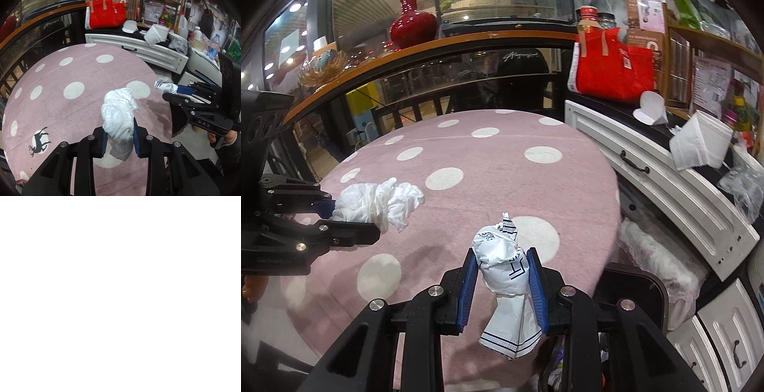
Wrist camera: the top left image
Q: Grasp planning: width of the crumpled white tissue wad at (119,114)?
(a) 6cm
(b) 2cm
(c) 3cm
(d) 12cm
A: c
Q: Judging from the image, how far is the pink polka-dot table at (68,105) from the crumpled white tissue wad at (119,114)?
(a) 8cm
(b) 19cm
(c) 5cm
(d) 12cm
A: b
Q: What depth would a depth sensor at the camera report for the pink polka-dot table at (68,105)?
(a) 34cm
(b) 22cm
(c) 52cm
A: b
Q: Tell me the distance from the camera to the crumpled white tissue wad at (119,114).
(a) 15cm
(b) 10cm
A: b
